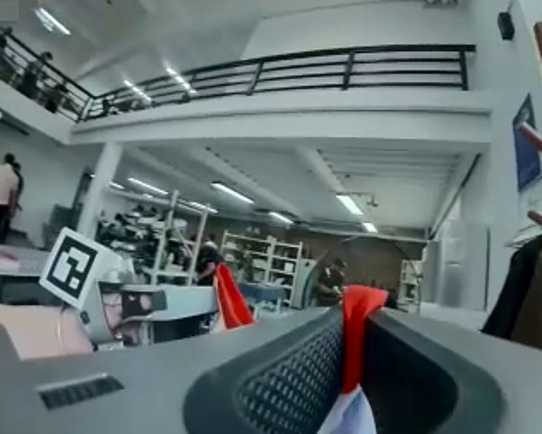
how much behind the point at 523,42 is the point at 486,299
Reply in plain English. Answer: Roughly 0.7 m.
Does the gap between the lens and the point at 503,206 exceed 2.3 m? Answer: No.
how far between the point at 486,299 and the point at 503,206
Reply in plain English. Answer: The distance is about 0.7 m.
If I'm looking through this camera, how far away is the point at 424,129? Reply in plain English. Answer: Its depth is about 1.8 m.
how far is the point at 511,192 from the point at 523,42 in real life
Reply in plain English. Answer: They're about 0.9 m apart.
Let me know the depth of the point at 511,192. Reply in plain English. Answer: The depth is 1.1 m.
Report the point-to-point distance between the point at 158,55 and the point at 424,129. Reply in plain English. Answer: About 5.6 m, straight-line.
